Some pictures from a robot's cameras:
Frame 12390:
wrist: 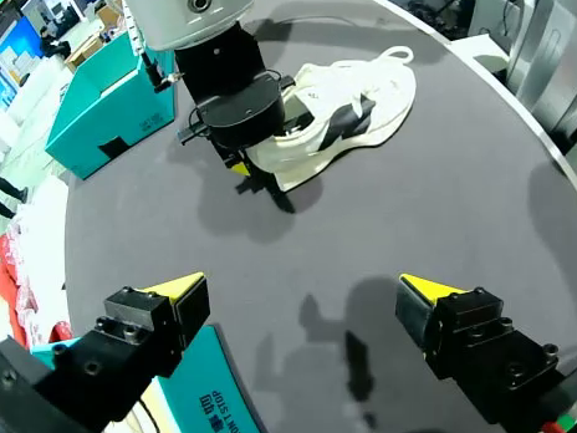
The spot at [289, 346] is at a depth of 30 centimetres.
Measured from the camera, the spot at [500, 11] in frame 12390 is 58 centimetres away.
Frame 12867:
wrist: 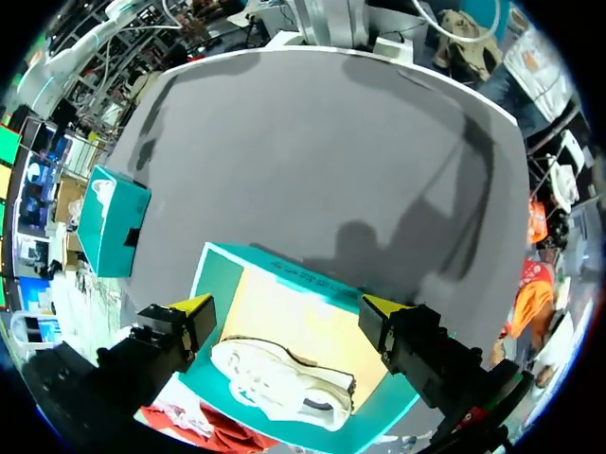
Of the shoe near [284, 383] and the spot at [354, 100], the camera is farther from the spot at [354, 100].
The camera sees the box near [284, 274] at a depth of 25 centimetres.
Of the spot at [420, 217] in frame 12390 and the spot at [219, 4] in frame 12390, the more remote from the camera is the spot at [420, 217] in frame 12390.
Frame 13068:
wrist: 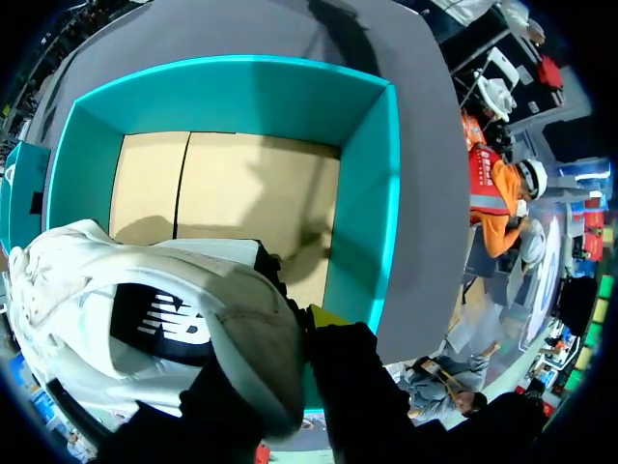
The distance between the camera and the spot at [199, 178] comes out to 24 centimetres.
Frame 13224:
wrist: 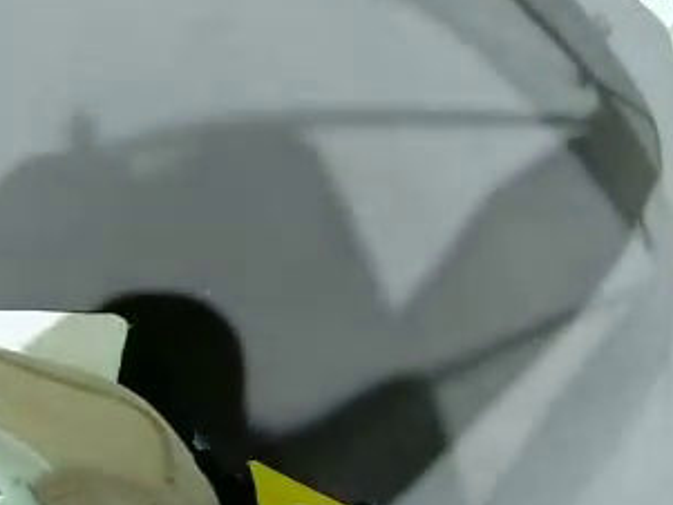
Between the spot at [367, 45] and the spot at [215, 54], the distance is 8 centimetres.
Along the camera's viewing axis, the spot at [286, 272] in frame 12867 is 26 centimetres out.
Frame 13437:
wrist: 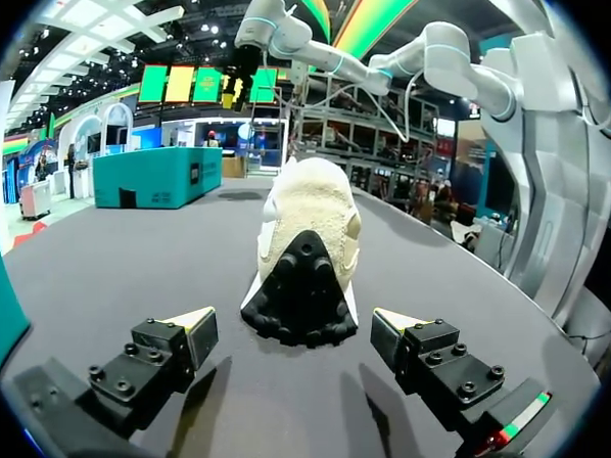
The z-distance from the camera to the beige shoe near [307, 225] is 12 centimetres.
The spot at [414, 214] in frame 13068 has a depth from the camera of 28 centimetres.
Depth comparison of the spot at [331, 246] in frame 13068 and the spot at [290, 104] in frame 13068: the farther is the spot at [331, 246] in frame 13068.
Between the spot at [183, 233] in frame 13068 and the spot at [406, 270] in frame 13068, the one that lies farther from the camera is the spot at [406, 270] in frame 13068.
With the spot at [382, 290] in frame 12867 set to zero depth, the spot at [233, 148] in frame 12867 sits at 12 centimetres.
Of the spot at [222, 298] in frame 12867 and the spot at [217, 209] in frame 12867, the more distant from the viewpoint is the spot at [217, 209] in frame 12867.
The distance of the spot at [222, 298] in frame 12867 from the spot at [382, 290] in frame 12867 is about 29 centimetres.
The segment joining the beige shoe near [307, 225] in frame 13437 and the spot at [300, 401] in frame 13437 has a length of 10 centimetres.
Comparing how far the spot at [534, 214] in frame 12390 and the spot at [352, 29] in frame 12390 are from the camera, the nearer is the spot at [534, 214] in frame 12390.
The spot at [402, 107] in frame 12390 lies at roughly 34 centimetres from the camera.
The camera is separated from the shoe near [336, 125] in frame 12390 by 31 centimetres.
